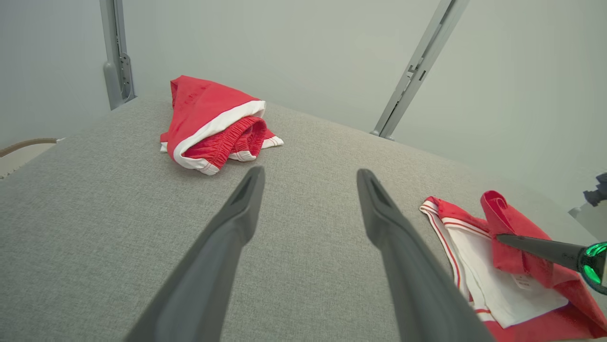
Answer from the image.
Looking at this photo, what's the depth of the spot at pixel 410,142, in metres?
0.926 metres
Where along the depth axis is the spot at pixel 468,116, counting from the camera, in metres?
0.839 metres
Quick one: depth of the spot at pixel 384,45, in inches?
29.2 inches
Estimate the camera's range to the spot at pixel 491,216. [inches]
11.6 inches
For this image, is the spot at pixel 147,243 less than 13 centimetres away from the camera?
nope
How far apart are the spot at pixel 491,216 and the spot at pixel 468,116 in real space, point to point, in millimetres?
698 millimetres
